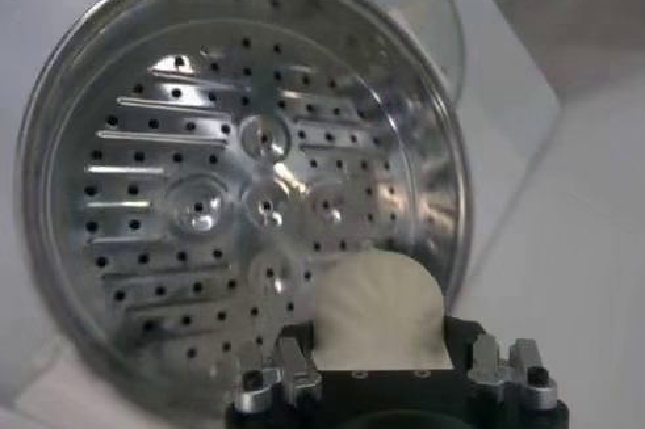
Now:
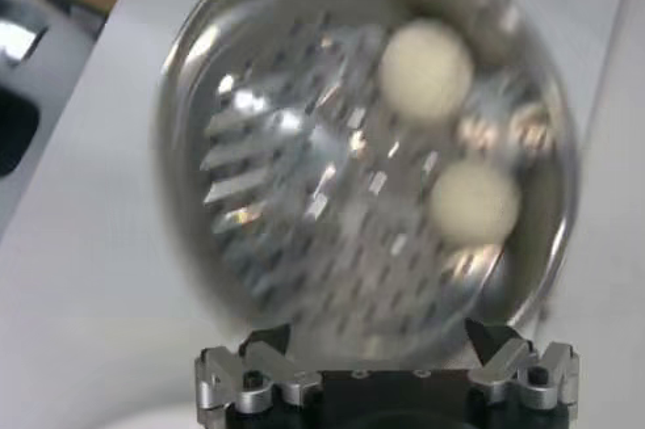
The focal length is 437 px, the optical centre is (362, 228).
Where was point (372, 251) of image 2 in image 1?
[249, 284]
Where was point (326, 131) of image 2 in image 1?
[241, 151]
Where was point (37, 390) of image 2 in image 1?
out of view
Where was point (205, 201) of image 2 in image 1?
[81, 176]
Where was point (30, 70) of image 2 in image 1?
out of view
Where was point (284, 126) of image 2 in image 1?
[199, 130]
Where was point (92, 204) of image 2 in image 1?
out of view
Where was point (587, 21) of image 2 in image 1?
[515, 141]
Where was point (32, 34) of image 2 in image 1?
out of view
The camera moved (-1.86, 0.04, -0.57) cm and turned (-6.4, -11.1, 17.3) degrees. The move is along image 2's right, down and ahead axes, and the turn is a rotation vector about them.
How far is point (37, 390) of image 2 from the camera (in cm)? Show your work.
In image 1: out of view, so can't triangulate
Depth ~ 39.2 cm
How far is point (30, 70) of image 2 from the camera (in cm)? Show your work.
In image 1: out of view, so can't triangulate
Depth ~ 86.1 cm
